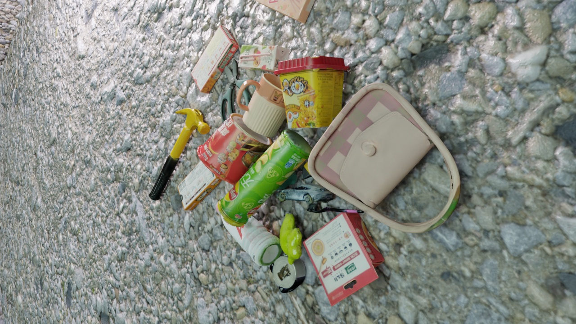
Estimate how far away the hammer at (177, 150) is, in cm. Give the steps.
Edges: (188, 107), (158, 199)
Actual size across the line of sight ≈ 26.3 cm
Size in pixels = √((188 - 158)² + (199 - 107)²) = 97 px
Focal length ≈ 410 px
Distance from the camera = focal length × actual size / size in pixels = 410 × 26.3 / 97 = 111.2 cm
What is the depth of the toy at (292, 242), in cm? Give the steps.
Edges: (291, 213), (291, 264)
Actual size across the line of sight ≈ 9.9 cm
Size in pixels = 264 - 213 = 51 px
Distance from the camera = focal length × actual size / size in pixels = 410 × 9.9 / 51 = 79.6 cm
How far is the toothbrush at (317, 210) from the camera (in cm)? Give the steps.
Edges: (308, 204), (362, 213)
Actual size across the line of sight ≈ 9.6 cm
Size in pixels = √((362 - 308)² + (213 - 204)²) = 55 px
Distance from the camera = focal length × actual size / size in pixels = 410 × 9.6 / 55 = 71.6 cm
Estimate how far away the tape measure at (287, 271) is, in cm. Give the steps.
Edges: (285, 255), (285, 293)
Actual size across the line of sight ≈ 7.5 cm
Size in pixels = 293 - 255 = 38 px
Distance from the camera = focal length × actual size / size in pixels = 410 × 7.5 / 38 = 80.9 cm
